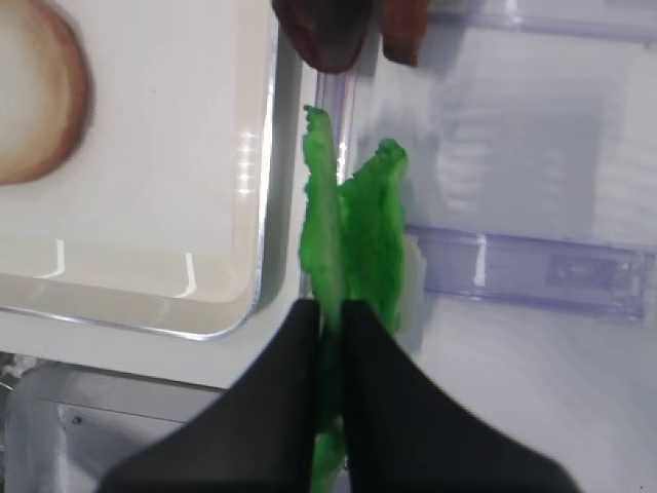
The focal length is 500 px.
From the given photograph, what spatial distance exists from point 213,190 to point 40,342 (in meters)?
0.137

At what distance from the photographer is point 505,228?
0.246 meters

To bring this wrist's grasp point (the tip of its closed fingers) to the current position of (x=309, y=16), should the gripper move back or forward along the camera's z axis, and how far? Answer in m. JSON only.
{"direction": "forward", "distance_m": 0.042}

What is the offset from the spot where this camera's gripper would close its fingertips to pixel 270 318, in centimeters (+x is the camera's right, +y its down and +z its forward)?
(-3.2, 2.2, 14.6)

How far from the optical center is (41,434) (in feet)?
1.909

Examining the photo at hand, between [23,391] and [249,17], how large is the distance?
539 millimetres

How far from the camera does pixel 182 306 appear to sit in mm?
265

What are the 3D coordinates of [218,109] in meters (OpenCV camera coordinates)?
(-0.056, -0.060, 0.250)

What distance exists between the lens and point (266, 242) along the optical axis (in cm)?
25.3

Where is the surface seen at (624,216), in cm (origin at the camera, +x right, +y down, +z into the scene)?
(13.8, -0.7, 23.9)

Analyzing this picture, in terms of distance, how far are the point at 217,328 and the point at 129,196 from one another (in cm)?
8.3

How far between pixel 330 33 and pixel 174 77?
107mm

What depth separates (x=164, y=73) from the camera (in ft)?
0.815

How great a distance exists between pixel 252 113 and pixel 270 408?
0.197 m

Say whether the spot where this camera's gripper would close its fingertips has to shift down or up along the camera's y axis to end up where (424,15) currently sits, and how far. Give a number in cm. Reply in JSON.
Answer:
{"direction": "up", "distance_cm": 9.2}

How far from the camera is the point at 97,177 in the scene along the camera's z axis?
0.262m

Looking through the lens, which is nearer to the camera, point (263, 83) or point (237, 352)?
point (263, 83)

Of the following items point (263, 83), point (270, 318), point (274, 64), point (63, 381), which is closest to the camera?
point (274, 64)

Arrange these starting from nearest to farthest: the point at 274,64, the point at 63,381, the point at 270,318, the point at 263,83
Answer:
the point at 274,64 → the point at 263,83 → the point at 270,318 → the point at 63,381

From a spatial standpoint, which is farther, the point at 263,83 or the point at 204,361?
the point at 204,361

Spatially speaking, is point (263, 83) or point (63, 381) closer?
point (263, 83)

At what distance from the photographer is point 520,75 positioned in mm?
233

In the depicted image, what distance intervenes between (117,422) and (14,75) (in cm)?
45.2

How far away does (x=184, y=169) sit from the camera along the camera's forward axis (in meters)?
0.257

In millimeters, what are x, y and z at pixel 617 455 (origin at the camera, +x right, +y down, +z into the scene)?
(147, 116, 260)

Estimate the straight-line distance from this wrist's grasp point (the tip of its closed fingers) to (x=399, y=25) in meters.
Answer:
0.100

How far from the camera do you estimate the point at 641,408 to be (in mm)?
254
